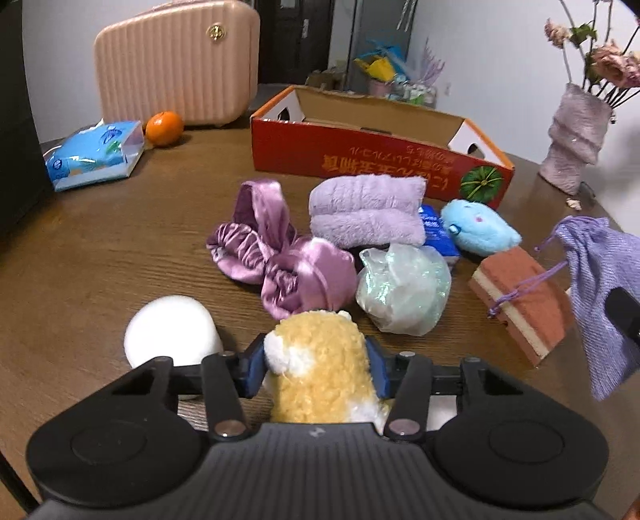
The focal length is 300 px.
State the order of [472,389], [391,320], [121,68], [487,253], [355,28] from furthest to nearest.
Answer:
[355,28] > [121,68] > [487,253] > [391,320] > [472,389]

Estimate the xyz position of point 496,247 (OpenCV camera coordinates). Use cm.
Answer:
(16.8, -1.9, 24.7)

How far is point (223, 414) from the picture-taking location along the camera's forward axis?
0.215 feet

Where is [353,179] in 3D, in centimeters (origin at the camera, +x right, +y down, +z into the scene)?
(2.5, -6.5, 21.1)

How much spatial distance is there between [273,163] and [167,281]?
0.201m

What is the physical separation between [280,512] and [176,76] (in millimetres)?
558

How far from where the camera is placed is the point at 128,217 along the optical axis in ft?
0.919

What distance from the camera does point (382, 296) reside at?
0.176 m

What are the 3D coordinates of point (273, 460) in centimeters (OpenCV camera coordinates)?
(-0.9, 3.8, 4.9)

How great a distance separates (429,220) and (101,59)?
605mm

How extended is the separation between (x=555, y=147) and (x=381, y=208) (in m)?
0.596

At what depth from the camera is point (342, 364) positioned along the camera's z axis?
0.117 meters

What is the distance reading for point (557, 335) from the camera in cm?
17.6

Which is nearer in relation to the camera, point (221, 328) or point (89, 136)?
point (221, 328)

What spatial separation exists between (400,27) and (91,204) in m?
3.078

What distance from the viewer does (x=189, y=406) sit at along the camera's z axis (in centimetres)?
15.4

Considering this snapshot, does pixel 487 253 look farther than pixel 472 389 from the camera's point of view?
Yes

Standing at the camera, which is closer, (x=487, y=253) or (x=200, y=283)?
(x=200, y=283)

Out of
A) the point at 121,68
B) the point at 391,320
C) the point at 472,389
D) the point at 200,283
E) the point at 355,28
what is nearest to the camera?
the point at 472,389

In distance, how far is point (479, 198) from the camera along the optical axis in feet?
1.117

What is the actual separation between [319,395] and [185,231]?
0.735ft

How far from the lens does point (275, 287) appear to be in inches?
7.12

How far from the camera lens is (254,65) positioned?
1.513 ft
